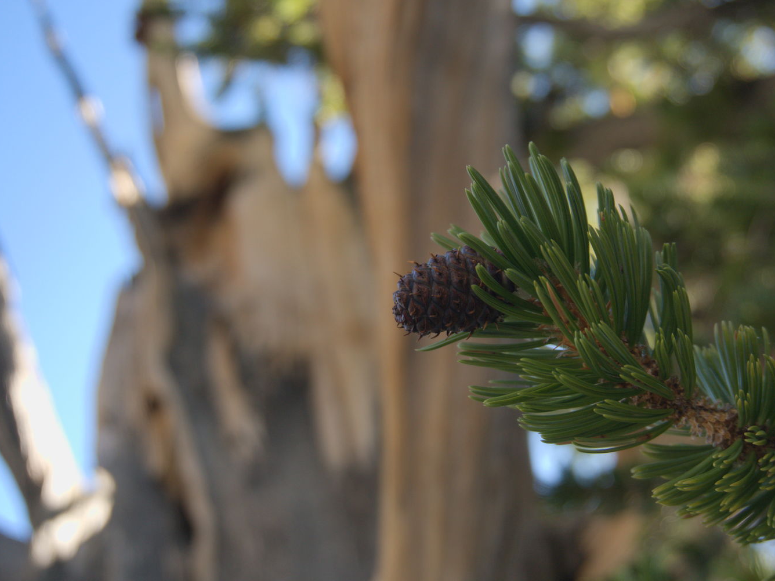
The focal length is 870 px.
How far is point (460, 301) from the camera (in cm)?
24.7
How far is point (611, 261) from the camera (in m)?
0.252
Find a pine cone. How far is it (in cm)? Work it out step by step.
Pixel: (445, 294)
Opposite edges: (394, 313), (504, 273)
Size in pixels = √((504 - 394)² + (313 - 273)²) = 117 px
Real size ≈ 3.3 cm
Depth = focal length · real size / size in pixels = 870 · 3.3 / 117 = 24.5 cm
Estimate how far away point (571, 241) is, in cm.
26.2
